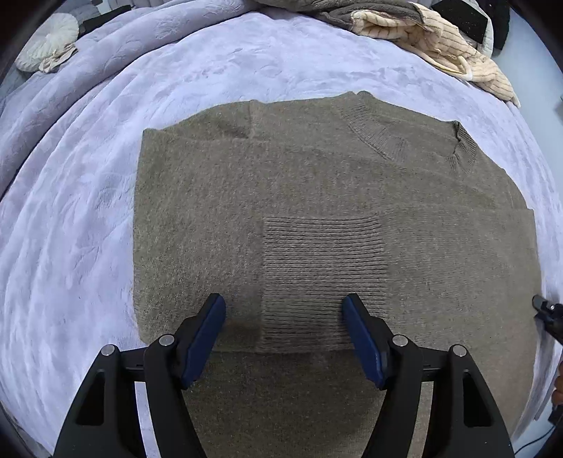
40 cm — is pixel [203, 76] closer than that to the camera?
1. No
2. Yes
2
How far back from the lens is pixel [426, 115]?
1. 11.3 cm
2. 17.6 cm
2
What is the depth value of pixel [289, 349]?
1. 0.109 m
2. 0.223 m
1
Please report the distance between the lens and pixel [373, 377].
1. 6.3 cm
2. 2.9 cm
1
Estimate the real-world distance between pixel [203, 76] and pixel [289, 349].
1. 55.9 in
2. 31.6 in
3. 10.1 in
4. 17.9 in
3
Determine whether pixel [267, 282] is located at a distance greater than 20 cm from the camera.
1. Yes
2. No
2
